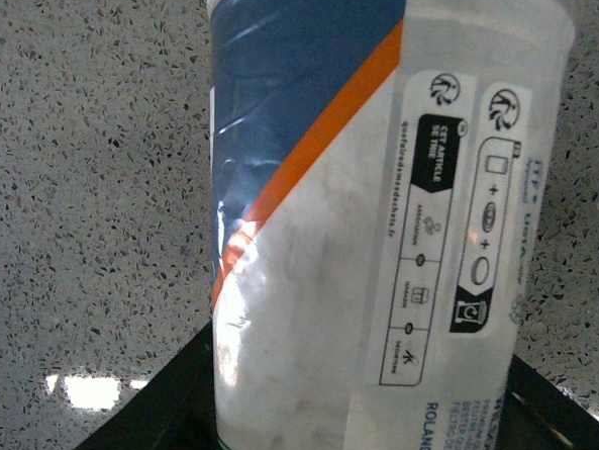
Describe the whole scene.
A printed container, mostly white and blue with an orange diagonal stripe, is seen close up over a speckled grey surface. It has recycling symbols and small print on one side. Dark gripper parts show near the bottom of the view, and there are bright reflections at the lower left.
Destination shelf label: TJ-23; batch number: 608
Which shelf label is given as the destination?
The destination shelf label is TJ-23.
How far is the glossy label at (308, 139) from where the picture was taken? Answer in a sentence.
It's about 6.2 centimetres away.
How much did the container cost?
The photo doesn't show a price, so I can't tell what it cost.
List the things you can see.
A printed container, dark gripper parts, a speckled grey surface.
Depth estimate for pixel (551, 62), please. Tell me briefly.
6.5 centimetres, roughly.
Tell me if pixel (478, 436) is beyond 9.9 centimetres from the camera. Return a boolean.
False
